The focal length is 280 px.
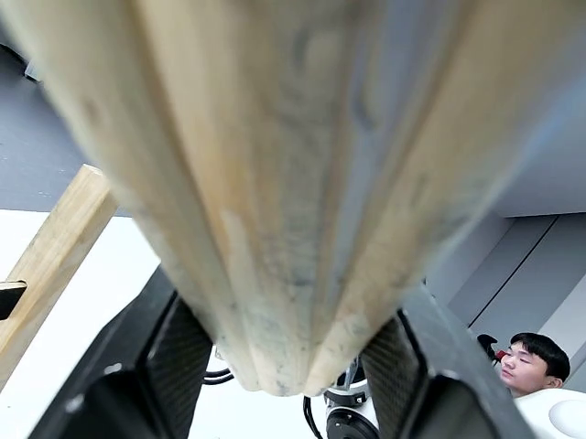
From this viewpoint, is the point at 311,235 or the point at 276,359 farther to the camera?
the point at 276,359

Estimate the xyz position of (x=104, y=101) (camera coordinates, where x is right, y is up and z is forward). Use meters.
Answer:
(-0.022, 0.016, 0.033)

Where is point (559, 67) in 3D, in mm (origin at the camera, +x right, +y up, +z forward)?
(30, 19, 31)

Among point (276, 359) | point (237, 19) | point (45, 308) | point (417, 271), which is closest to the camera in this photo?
point (237, 19)

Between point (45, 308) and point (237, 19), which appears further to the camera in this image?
point (45, 308)

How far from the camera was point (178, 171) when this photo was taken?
0.039 meters

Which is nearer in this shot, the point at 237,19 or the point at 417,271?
the point at 237,19

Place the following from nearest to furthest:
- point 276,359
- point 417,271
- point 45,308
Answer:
point 417,271
point 276,359
point 45,308

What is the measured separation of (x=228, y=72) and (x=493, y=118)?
3.2 cm

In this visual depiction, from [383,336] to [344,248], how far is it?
2.9 centimetres

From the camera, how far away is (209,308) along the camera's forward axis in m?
0.063

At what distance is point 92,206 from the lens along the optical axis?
20.8 centimetres

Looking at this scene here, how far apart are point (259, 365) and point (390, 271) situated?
52mm

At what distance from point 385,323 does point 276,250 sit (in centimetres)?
3.5

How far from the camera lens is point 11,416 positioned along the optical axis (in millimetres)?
244

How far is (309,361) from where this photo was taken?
7.7 cm

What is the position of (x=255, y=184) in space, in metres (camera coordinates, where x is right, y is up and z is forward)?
(-0.005, 0.007, 0.038)

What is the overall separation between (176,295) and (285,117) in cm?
4.9

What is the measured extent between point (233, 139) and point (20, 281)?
0.261 meters

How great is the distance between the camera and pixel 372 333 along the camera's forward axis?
2.63 inches

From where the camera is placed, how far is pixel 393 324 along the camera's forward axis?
0.060m

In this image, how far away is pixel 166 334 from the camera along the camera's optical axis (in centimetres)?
5.8

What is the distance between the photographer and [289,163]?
0.119 feet
